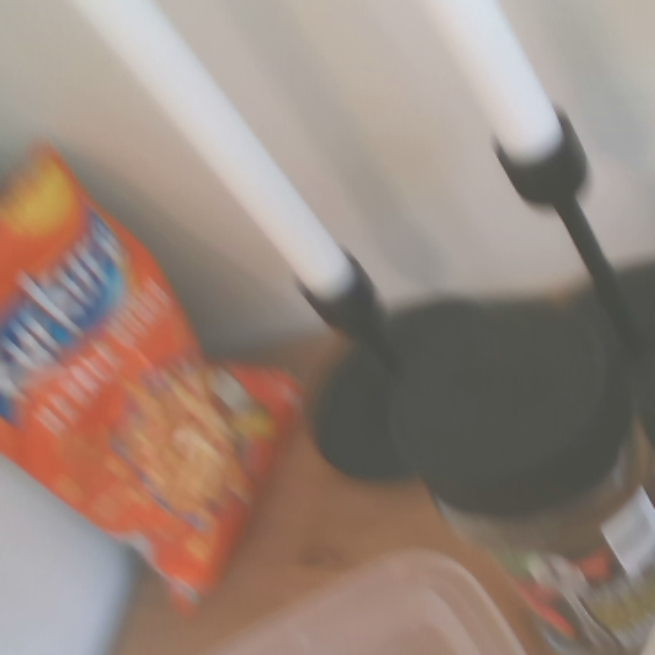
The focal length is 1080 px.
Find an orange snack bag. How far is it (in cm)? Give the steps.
Pixel: (47, 333)
Edge pixels: (20, 465), (177, 304)
Apparent span = √((177 - 20)² + (465 - 304)²) = 225 px
Actual span ≈ 11.5 cm
Depth = focal length · actual span / apparent span = 1080 · 11.5 / 225 = 55.2 cm
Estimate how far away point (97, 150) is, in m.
0.54
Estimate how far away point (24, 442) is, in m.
0.50
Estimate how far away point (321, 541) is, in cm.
49.8
